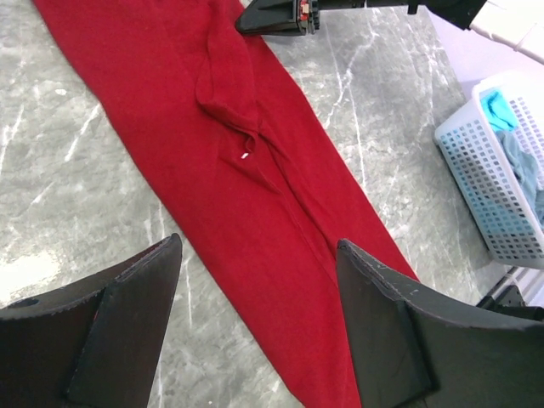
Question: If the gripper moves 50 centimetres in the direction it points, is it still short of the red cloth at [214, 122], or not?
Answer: No

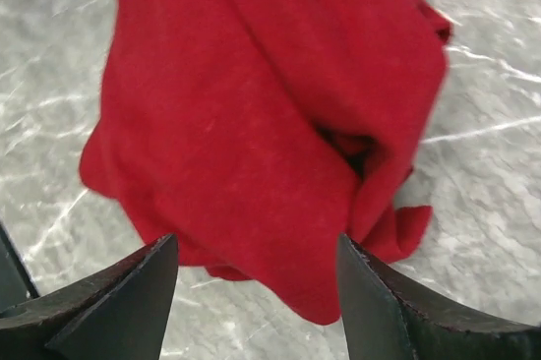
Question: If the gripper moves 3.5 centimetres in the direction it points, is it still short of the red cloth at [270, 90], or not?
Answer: Yes

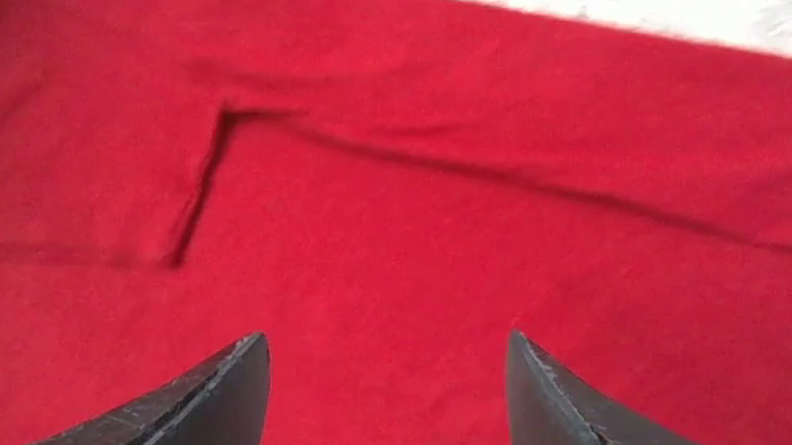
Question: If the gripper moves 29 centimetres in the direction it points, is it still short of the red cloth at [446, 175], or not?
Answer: No

